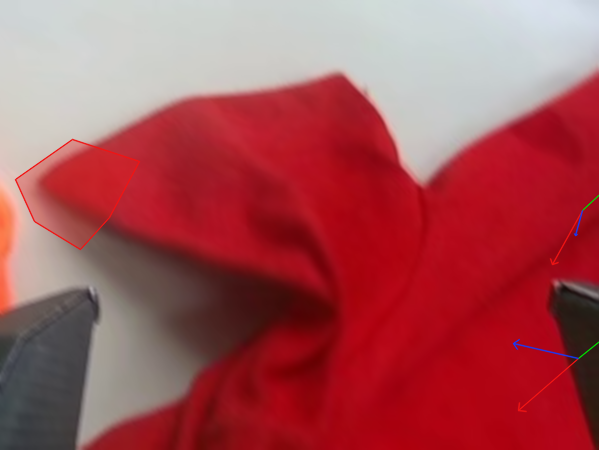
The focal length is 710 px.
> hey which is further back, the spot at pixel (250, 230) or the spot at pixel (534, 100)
The spot at pixel (534, 100).
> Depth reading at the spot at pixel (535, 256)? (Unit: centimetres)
About 23.2cm.
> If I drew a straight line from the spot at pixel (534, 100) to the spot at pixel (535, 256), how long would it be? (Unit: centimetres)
About 10.0cm.
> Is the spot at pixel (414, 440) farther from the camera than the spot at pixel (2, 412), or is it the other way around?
The spot at pixel (414, 440).
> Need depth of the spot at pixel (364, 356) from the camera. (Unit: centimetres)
About 15.6cm.
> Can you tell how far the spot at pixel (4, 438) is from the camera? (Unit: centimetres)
About 6.3cm.
